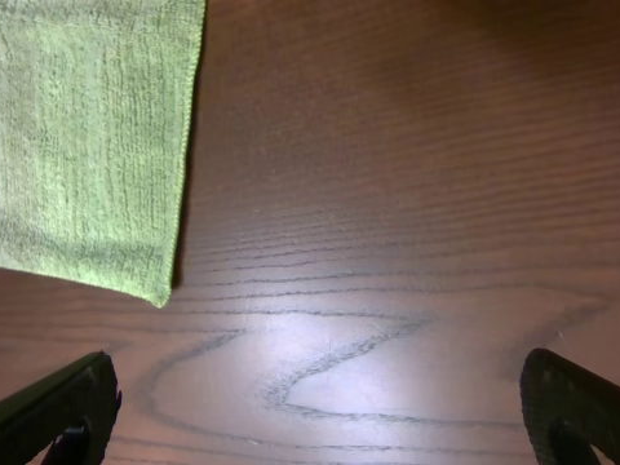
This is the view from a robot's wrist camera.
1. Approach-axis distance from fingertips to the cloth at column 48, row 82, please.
18.5 centimetres
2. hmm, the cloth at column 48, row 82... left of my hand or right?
left
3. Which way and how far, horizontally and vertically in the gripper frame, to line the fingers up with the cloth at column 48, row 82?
left 15.6 centimetres, then up 4.9 centimetres
